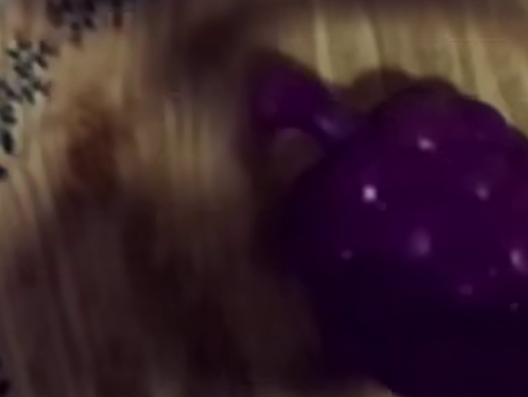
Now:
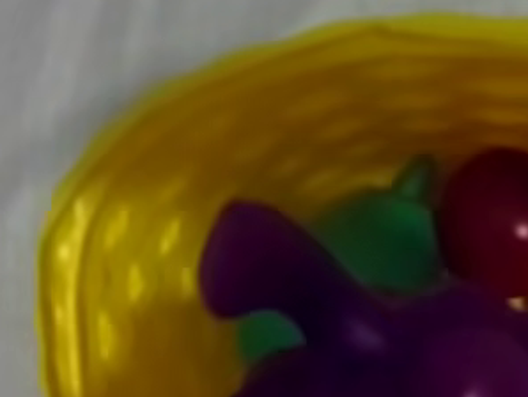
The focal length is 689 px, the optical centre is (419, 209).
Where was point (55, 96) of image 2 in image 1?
out of view
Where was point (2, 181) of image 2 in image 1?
out of view
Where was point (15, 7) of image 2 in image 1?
out of view
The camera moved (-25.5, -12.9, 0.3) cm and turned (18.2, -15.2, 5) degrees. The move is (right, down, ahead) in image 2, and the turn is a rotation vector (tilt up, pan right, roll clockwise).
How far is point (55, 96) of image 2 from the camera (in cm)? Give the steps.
Same point in image 1: out of view, so can't triangulate
Depth ≈ 31.2 cm
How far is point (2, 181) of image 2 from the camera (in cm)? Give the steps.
Same point in image 1: out of view, so can't triangulate
Depth ≈ 31.6 cm
